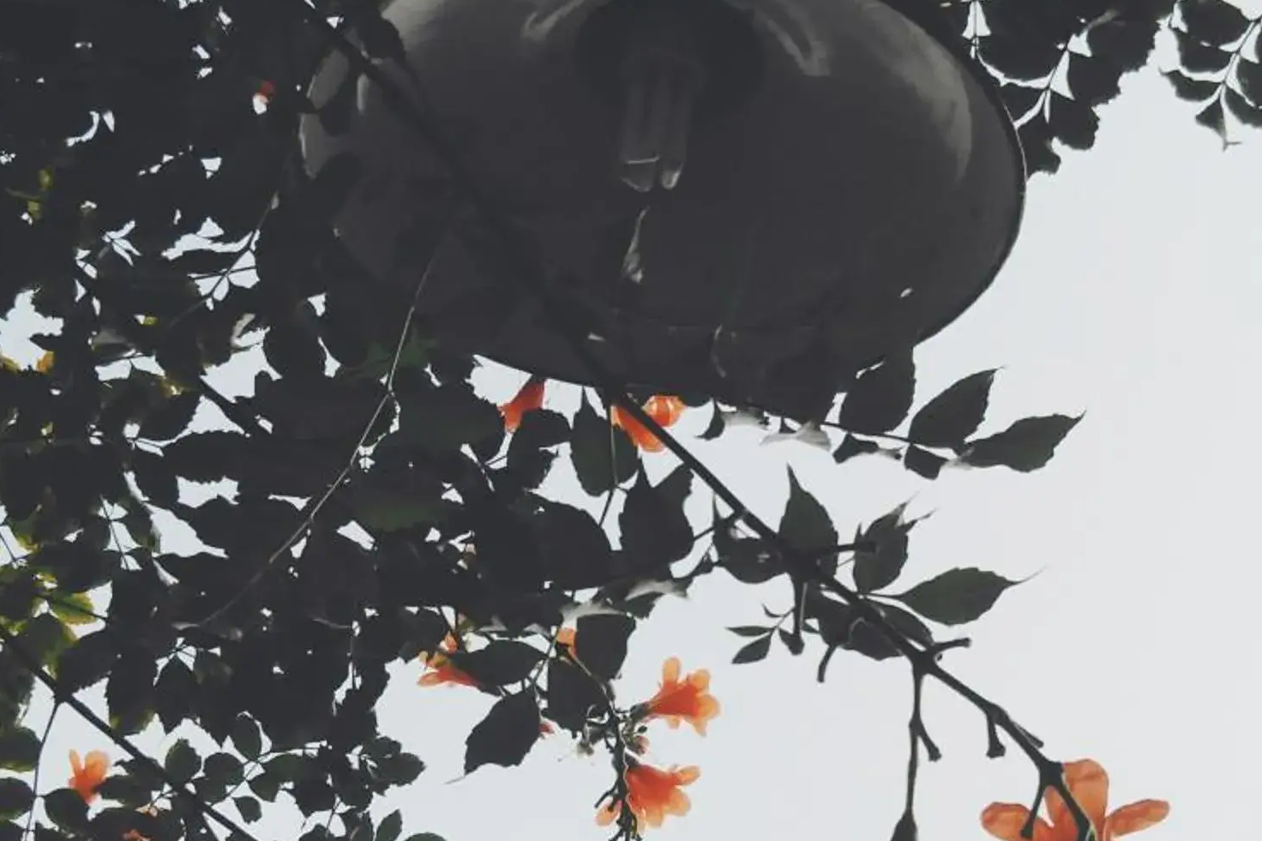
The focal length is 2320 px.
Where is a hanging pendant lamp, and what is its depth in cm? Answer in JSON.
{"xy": [673, 171], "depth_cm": 102.5}
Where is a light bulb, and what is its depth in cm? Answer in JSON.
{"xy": [655, 107], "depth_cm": 103.9}
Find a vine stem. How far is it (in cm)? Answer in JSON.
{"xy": [758, 524], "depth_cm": 121.3}
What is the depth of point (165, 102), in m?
1.512
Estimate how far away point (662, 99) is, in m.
1.041
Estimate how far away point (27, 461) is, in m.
1.564
